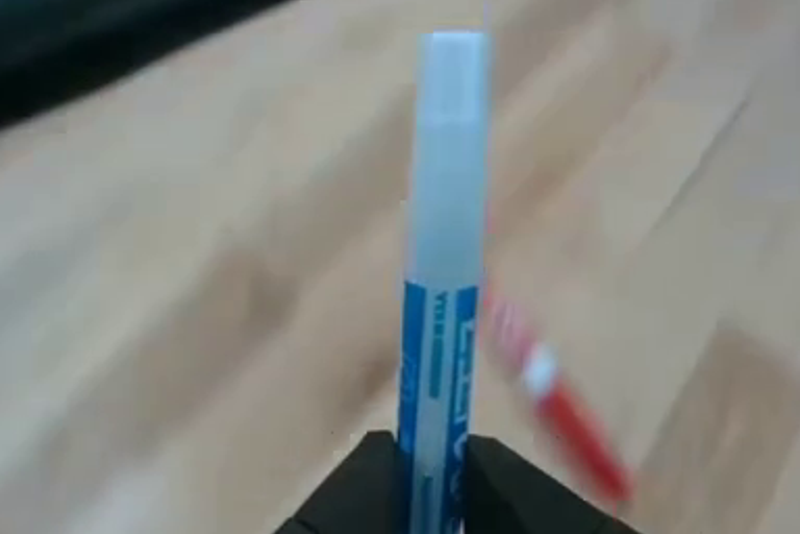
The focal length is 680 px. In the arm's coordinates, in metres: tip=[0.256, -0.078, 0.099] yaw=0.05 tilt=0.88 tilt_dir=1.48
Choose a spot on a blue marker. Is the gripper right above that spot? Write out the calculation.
Blue marker: pixel (434, 303)
Going straight down, the gripper lands at: (433, 465)
Gap right in the image ≈ -0.007 m
Gap up in the image ≈ 0.011 m
Image right, in the arm's axes = (cos(yaw), sin(yaw)) = (cos(0.05), sin(0.05)) = (0.999, 0.050)
Image up, in the arm's axes = (-sin(yaw), cos(yaw)) = (-0.050, 0.999)
Move = gap right × image right + gap up × image up = -0.007 × (0.999, 0.050) + 0.011 × (-0.050, 0.999) = (-0.008, 0.011) m
New position = tip + move = (0.256, -0.078) + (-0.008, 0.011) = (0.248, -0.067) m
Length of the move = √((-0.008)² + 0.011²) = 0.014 m
Lined up (within 0.02 m)? 0.014 < 0.02, so yes
